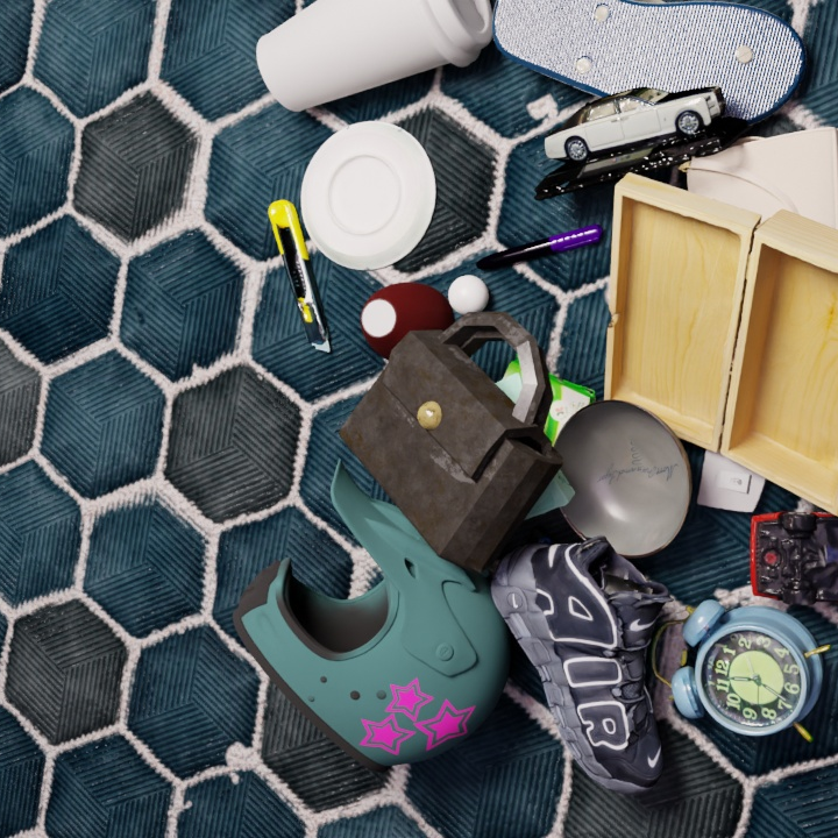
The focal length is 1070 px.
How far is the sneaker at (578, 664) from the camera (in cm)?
97.0
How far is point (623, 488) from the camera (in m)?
0.976
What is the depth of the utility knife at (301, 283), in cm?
114.0
